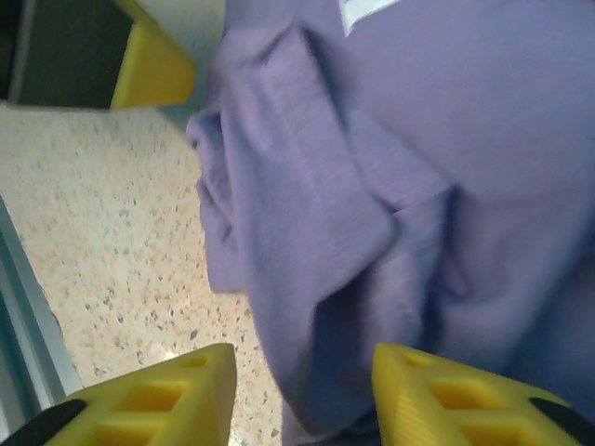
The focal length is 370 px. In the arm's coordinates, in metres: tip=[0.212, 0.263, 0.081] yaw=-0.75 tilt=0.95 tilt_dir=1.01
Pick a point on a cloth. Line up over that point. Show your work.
Cloth: pixel (397, 181)
Where the gripper would land: (333, 374)
Gap right in the image ≈ 0.030 m
Gap up in the image ≈ 0.069 m
Image right, in the arm's axes = (cos(yaw), sin(yaw)) = (cos(-0.75), sin(-0.75)) = (0.732, -0.682)
Image up, in the arm's axes = (-sin(yaw), cos(yaw)) = (0.682, 0.732)
Move = gap right * image right + gap up * image up = 0.030 * (0.732, -0.682) + 0.069 * (0.682, 0.732) = (0.069, 0.030) m
New position = tip + move = (0.212, 0.263) + (0.069, 0.030) = (0.281, 0.293) m
Length of the move = sqrt(0.069^2 + 0.030^2) = 0.075 m
Lined up to begin with (within 0.02 m)? 0.075 >= 0.02, so no
